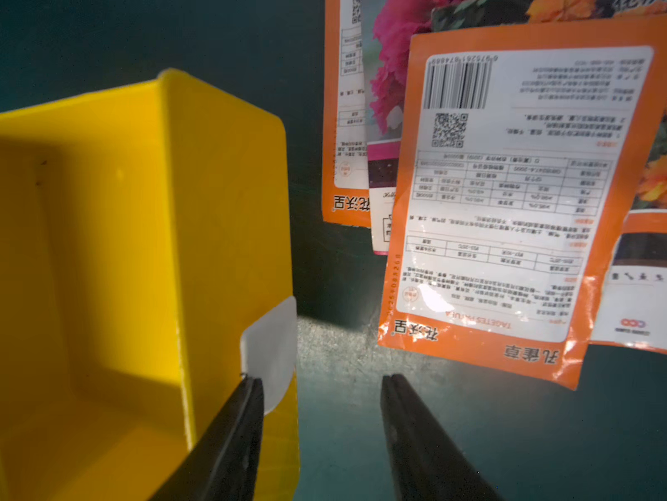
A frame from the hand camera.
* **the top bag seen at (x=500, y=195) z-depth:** 17 cm.
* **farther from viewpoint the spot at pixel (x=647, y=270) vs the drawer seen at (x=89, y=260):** The drawer seen at (x=89, y=260).
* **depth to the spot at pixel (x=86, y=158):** 17 cm.
